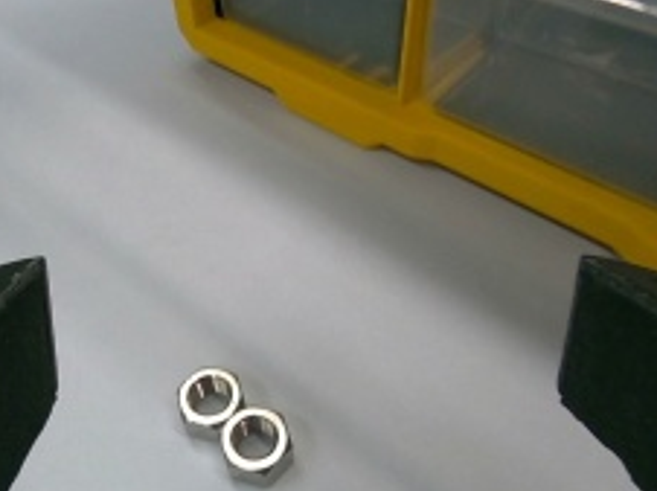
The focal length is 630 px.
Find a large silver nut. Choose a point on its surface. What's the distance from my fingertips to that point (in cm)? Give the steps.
Where the fingertips would meet: at (301, 286), depth ~ 11.2 cm
Large silver nut: at (254, 425), depth ~ 20.0 cm
Ahead = object depth - fingertip depth = 20.0 - 11.2 = 8.8 cm
Right of the fingertips ~ -0.8 cm
Down from the fingertips ~ 4.9 cm
Total distance = sqrt(ahead**2 + right**2 + down**2) = sqrt(8.8**2 + (-0.8)**2 + 4.9**2) = 10.1 cm
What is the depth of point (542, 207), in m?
0.241
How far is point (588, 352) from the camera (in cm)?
9.3
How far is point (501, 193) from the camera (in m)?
0.261
